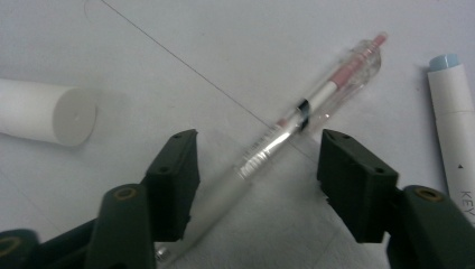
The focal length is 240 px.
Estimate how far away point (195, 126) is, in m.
0.112
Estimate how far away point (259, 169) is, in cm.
10.8
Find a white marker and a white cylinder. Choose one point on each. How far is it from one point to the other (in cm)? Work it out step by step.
White marker: at (454, 118), depth ≈ 10.4 cm
White cylinder: at (50, 114), depth ≈ 8.9 cm
Difference in the image plane ≈ 16.2 cm
Depth difference = 10.4 − 8.9 = 1.5 cm
Distance = √(difference in the image plane² + depth difference²) = √(16.2² + 1.5²) = 16.3 cm
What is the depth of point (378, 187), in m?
0.064
